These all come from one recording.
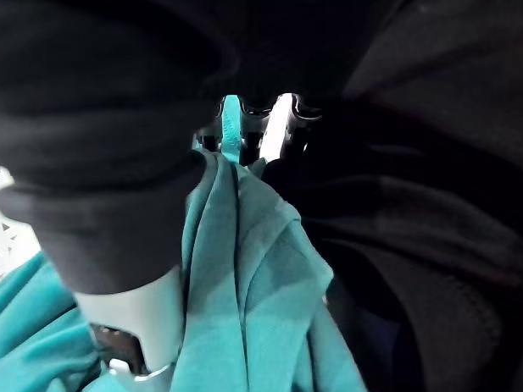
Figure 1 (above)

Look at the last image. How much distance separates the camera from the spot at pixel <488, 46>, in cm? 7.7 cm
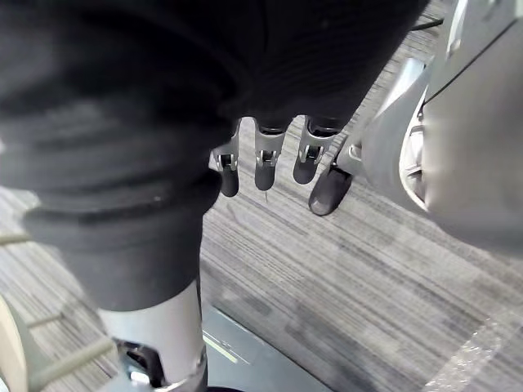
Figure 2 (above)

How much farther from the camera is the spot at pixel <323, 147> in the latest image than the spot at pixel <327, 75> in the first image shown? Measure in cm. 8.1 cm
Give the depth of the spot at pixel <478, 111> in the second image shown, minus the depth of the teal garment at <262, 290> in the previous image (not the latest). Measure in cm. 2.5 cm
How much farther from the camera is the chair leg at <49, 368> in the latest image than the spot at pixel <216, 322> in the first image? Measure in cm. 28.0 cm
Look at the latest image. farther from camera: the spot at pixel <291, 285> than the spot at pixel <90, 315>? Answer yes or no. no
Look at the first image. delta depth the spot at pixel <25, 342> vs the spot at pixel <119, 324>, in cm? 2.6 cm
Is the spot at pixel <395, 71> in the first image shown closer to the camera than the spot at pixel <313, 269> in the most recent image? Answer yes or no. yes
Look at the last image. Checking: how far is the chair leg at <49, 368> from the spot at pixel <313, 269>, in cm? 50.8 cm
